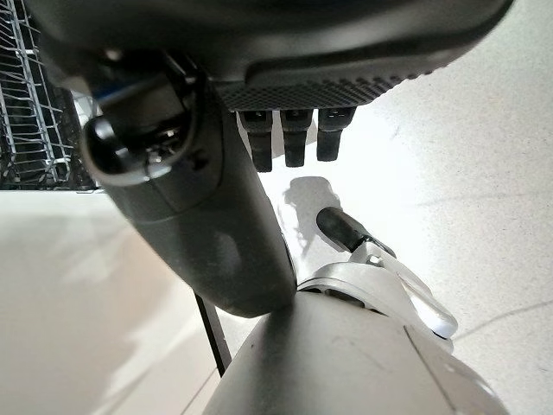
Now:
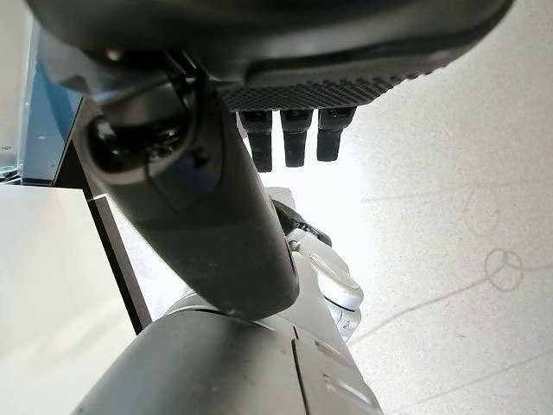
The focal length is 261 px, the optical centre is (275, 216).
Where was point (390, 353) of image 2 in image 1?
hidden
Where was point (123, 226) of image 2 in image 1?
hidden
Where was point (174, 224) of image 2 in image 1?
on the gripper
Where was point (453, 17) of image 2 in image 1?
on the gripper
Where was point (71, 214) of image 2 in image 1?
hidden
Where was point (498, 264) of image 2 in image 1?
out of view
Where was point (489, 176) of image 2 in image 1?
out of view
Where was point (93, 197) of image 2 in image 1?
hidden
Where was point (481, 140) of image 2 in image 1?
out of view
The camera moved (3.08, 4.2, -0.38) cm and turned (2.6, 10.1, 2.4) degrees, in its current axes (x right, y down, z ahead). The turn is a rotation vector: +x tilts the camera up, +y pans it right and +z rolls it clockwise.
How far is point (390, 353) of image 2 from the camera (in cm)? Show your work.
Same point in image 1: hidden, so can't triangulate
Estimated depth ≈ 65.6 cm
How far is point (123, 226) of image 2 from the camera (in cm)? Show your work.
Same point in image 1: hidden, so can't triangulate
Estimated depth ≈ 81.3 cm
